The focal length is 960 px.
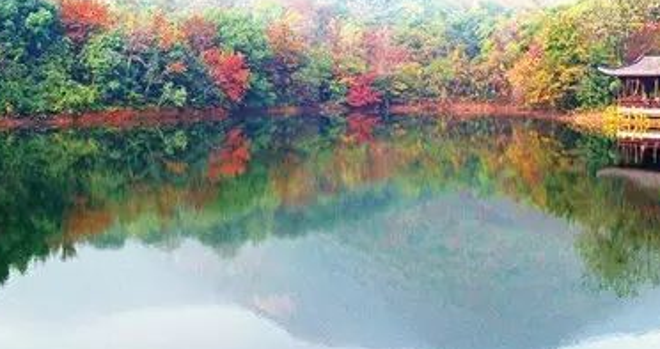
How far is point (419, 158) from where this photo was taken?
33.5m

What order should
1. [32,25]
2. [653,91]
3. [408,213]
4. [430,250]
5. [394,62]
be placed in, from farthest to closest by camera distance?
1. [394,62]
2. [32,25]
3. [653,91]
4. [408,213]
5. [430,250]

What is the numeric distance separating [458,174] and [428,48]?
46.2 m

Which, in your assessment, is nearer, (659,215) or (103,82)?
(659,215)

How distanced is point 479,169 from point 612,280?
15053 mm

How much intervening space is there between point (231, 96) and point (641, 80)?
88.2 ft

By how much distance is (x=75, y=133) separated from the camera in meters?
42.3

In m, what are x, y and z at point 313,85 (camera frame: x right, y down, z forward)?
(-1.18, -6.25, 67.67)

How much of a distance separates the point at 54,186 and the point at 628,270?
48.9 feet

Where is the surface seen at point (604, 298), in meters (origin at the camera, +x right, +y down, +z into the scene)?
(3.94, 1.78, 13.64)

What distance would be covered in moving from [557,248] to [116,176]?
14.0 m

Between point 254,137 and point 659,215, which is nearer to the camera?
point 659,215

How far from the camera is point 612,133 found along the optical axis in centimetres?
3939

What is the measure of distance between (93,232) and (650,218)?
1110cm

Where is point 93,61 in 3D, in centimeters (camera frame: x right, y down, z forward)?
(-1208, -580, 4951)

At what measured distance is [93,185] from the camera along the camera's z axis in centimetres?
2496

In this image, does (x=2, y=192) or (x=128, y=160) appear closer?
(x=2, y=192)

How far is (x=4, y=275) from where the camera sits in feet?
48.8

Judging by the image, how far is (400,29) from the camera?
78534 millimetres

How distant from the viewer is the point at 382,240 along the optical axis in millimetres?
18302

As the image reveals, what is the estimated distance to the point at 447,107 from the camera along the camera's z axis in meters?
69.0

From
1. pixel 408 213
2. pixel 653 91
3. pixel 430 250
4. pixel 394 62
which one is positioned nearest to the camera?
pixel 430 250

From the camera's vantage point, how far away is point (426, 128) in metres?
50.1
